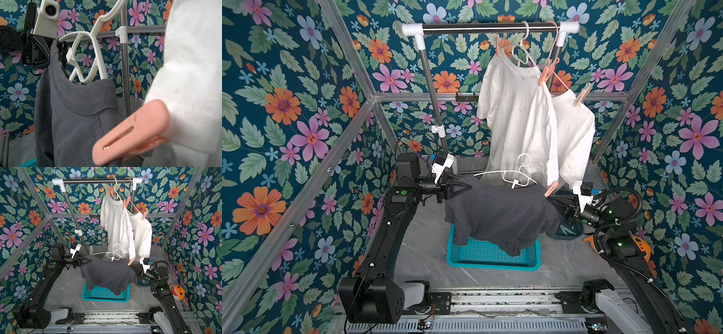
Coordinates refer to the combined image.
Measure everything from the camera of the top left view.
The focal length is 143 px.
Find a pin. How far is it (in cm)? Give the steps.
Location: (131, 131)
Endpoints: (123, 120), (139, 154)
Size in pixels = √((139 - 123)² + (154 - 120)²) = 38 px
Real size ≈ 2.1 cm
Depth = focal length · real size / size in pixels = 143 · 2.1 / 38 = 7.9 cm
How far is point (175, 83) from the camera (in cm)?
8.4
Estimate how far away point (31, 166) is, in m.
0.419
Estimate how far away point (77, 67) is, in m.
0.219
